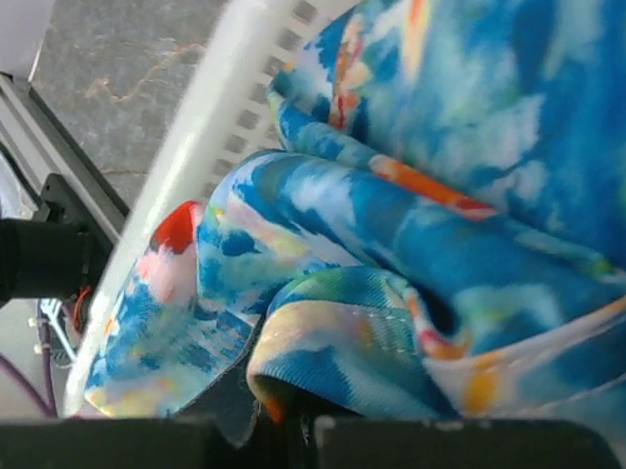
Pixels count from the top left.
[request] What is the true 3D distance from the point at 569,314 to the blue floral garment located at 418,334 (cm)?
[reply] approximately 2.2cm
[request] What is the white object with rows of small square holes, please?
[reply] A plastic basket
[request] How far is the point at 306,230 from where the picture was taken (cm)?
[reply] approximately 10.1cm
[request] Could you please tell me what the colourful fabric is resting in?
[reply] The colourful fabric is resting in a white plastic basket with small square holes.
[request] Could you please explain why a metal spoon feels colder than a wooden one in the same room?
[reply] Metal conducts heat away from your hand faster than wood does, so it feels colder.
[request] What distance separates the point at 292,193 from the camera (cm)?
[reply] approximately 10.0cm
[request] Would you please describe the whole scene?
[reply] A crumpled, multicoloured fabric, mostly blue with touches of orange, red, yellow and white, lies in a white plastic container with small square holes. Dark gripper parts are at the bottom edge, apparently at the fabric. A grey floor, a metal rail and some cables can be seen on the left side.
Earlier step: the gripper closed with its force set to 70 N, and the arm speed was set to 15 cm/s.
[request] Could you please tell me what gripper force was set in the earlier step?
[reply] 70 N
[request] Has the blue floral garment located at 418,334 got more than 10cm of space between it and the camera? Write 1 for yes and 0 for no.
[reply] 0
